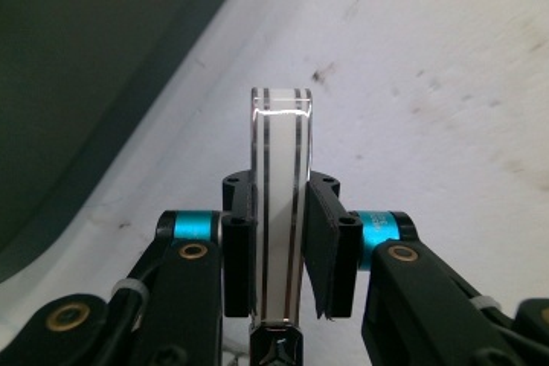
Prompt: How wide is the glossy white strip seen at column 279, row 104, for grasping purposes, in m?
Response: approx. 0.013 m

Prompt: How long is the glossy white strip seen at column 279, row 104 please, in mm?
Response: approx. 68 mm

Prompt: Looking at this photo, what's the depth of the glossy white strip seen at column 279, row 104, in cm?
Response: approx. 8.8 cm

